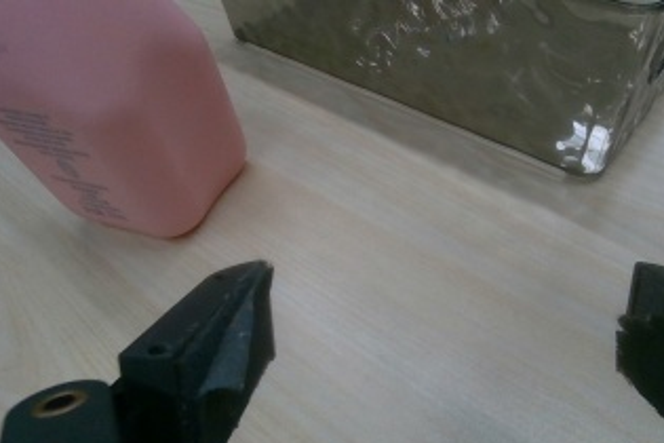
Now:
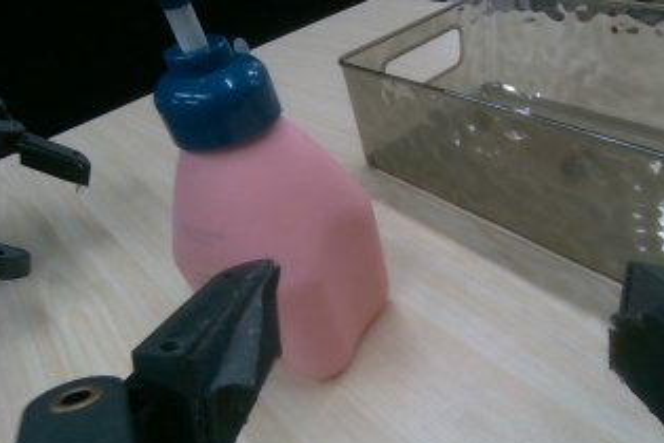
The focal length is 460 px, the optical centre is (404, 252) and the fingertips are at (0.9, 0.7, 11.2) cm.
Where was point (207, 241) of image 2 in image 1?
out of view
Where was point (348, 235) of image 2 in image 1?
[175, 68]
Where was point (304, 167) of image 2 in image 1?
out of view
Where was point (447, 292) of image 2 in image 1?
[311, 153]
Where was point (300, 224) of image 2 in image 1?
[106, 43]
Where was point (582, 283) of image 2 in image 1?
[444, 138]
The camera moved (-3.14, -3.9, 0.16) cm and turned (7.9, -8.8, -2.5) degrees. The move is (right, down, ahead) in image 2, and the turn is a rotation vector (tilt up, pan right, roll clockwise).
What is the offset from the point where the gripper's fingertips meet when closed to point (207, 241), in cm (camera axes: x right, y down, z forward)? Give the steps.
Same point in image 1: out of view, so can't triangulate
Depth by eye: about 16.0 cm
Right of the camera = (x - centre x) * depth / focal length = (207 - 404) * 16.0 / 460 = -6.9 cm
Down from the camera = (y - centre y) * depth / focal length = (241 - 252) * 16.0 / 460 = -0.4 cm
From the fingertips = (right, down, depth) - fingertips = (-6.9, -0.4, 16.0) - (0.9, 0.7, 11.2) = (-7.8, -1.1, 4.8) cm
Between the fingers? no
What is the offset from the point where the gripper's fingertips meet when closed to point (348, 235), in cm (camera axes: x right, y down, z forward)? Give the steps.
Same point in image 1: (175, 68)
Lens distortion: small
Corrected for the turn = (175, 68) rotated by (-7.9, 8.8, 2.5) degrees = (271, 139)
Shift in y = 139 - 235 = -96 px
Pixels from centre = 139 - 252 = -113 px
Depth = (focal length * move down - pixels from centre * move ahead) / shift = (460 * (-3.9) - (-113) * 0.16) / (-96) = (-1794 - (-18.08)) / (-96) = -1775.92 / (-96) = 18.5 cm
Right of the camera = (x - centre x) * depth / focal length = (348 - 404) * 18.5 / 460 = -2.3 cm
Down from the camera = (y - centre y) * depth / focal length = (235 - 252) * 18.5 / 460 = -0.7 cm
From the fingertips = (right, down, depth) - fingertips = (-2.3, -0.7, 18.5) - (0.9, 0.7, 11.2) = (-3.2, -1.4, 7.3) cm
Between the fingers? no
